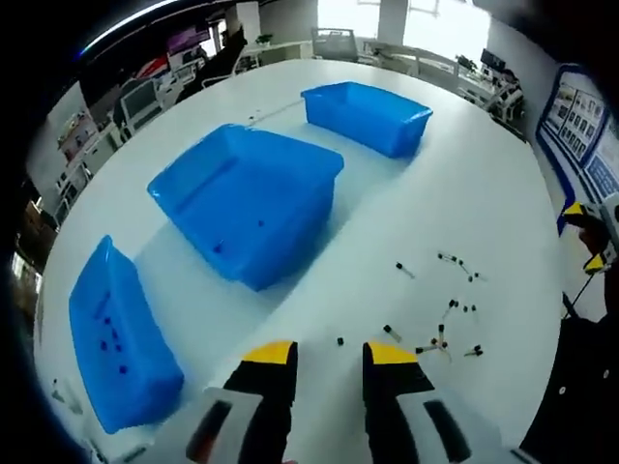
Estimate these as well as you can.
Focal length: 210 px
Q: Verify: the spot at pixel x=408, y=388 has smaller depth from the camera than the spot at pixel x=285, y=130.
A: Yes
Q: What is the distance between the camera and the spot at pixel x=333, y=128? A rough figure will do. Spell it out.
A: Twenty-five centimetres
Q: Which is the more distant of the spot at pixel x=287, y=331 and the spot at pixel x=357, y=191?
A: The spot at pixel x=357, y=191
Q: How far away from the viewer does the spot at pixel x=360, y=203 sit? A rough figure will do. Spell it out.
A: Nineteen centimetres
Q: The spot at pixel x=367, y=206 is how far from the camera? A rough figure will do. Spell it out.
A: Nineteen centimetres
